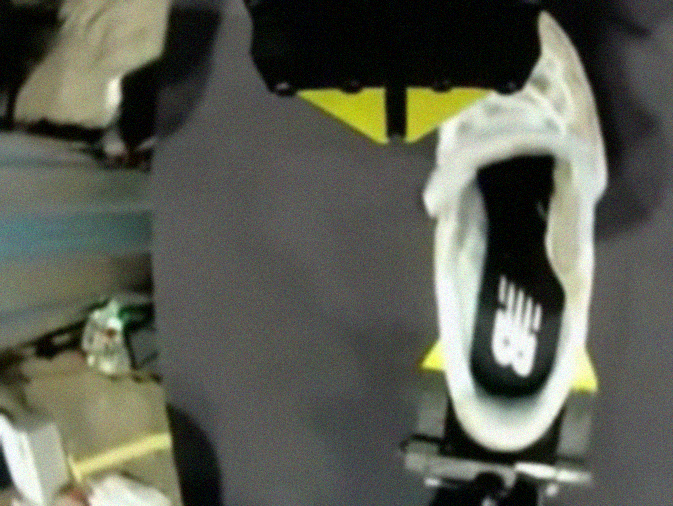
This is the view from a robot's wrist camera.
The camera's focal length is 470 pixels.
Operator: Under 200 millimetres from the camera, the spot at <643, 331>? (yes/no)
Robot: No.
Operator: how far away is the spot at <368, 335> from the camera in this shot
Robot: 369 millimetres.
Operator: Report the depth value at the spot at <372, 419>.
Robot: 373 millimetres.
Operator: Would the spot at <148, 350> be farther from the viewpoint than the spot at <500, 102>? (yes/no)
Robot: Yes.
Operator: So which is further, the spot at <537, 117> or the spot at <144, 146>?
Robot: The spot at <144, 146>.
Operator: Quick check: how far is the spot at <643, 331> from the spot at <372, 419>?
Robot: 231 millimetres.
